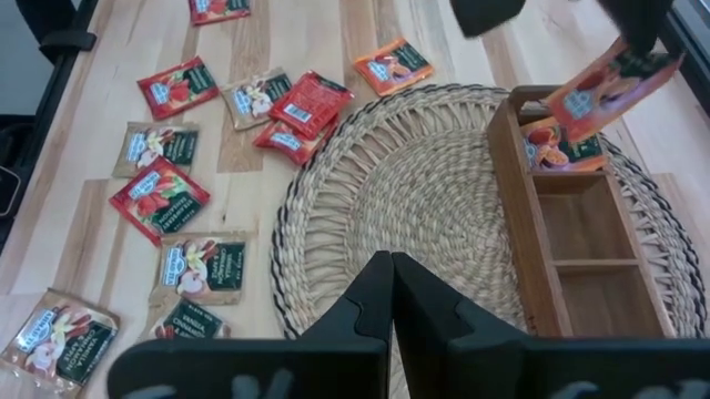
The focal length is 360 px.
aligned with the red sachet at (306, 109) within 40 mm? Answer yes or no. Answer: no
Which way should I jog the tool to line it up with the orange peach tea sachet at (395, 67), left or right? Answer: Right for the orange peach tea sachet at (395, 67).
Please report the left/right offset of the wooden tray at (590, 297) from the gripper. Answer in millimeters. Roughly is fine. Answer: Just about 184 mm right.
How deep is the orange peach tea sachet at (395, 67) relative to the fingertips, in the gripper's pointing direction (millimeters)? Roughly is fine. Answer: Roughly 357 mm.
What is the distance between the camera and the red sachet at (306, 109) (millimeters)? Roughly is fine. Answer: It's about 382 mm away.
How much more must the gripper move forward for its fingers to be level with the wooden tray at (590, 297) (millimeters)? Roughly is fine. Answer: That'd be 156 mm.
